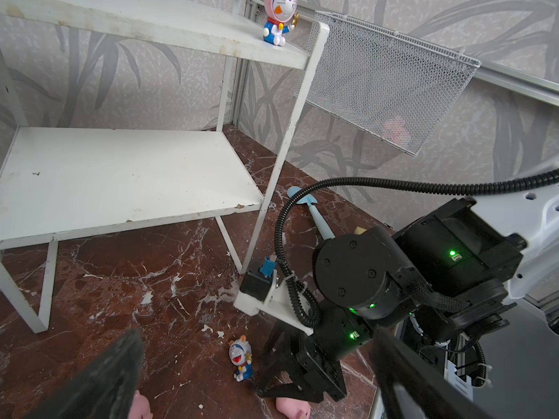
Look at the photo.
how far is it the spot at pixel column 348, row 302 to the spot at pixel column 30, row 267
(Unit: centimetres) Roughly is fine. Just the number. 45
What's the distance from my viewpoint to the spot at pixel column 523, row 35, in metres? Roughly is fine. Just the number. 0.49
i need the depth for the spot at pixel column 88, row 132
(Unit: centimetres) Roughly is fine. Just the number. 32
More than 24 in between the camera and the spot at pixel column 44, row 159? No.
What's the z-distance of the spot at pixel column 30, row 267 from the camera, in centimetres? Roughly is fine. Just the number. 32
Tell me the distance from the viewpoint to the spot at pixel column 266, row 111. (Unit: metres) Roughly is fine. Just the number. 0.85
